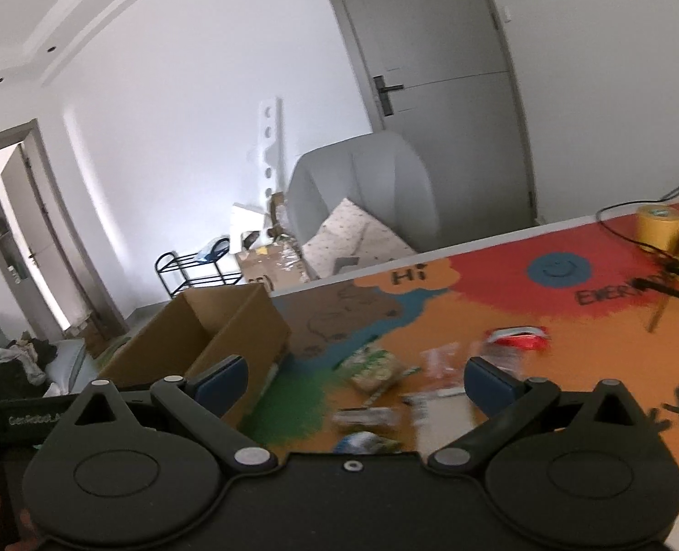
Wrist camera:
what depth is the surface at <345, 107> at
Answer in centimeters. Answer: 171.1 centimeters
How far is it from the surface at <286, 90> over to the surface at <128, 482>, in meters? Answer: 1.982 meters
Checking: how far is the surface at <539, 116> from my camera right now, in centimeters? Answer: 137.5 centimeters
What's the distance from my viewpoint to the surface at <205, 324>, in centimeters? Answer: 46.7 centimeters
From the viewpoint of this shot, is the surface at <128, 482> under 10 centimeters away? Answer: yes
